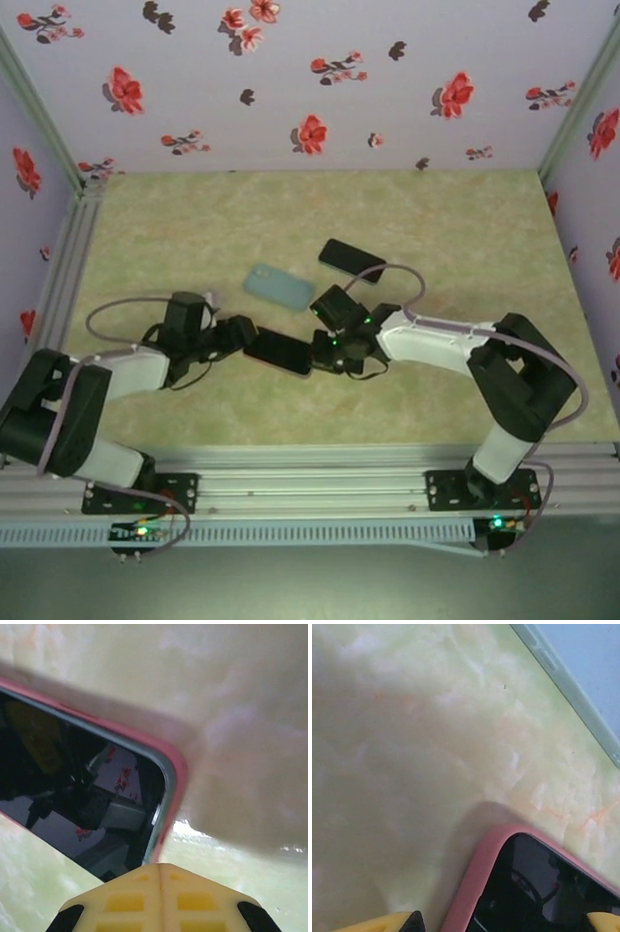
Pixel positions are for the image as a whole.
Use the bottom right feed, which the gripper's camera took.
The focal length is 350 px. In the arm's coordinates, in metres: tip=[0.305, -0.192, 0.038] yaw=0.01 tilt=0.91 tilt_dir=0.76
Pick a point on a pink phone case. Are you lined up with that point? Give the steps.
Pink phone case: pixel (467, 897)
Going straight down, the gripper lands at: (471, 899)
Gap right in the picture ≈ 0.001 m
Gap up in the picture ≈ 0.000 m
Picture right, in the arm's axes = (cos(yaw), sin(yaw)) = (cos(0.01), sin(0.01)) = (1.000, 0.010)
Picture up, in the arm's axes = (-sin(yaw), cos(yaw)) = (-0.010, 1.000)
Move = gap right × picture right + gap up × picture up = 0.001 × (1.000, 0.010) + 0.000 × (-0.010, 1.000) = (0.001, 0.000) m
Goal = tip + move = (0.305, -0.192) + (0.001, 0.000) = (0.306, -0.192) m
Length of the move = √(0.001² + 0.000²) = 0.001 m
Lined up (within 0.02 m)? 0.001 < 0.02, so yes
